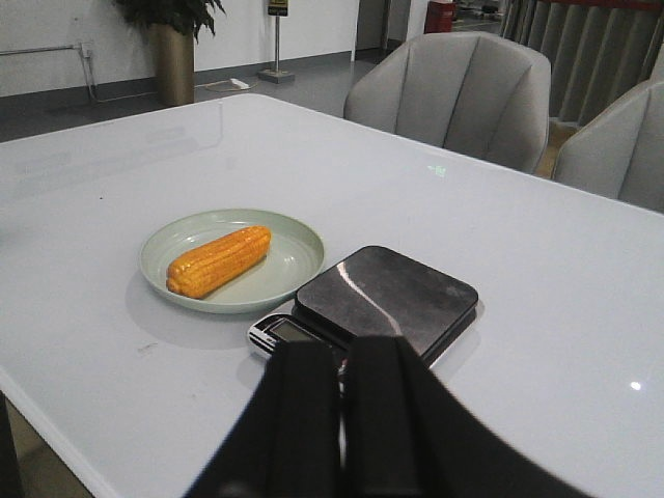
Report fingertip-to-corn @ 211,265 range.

407 mm

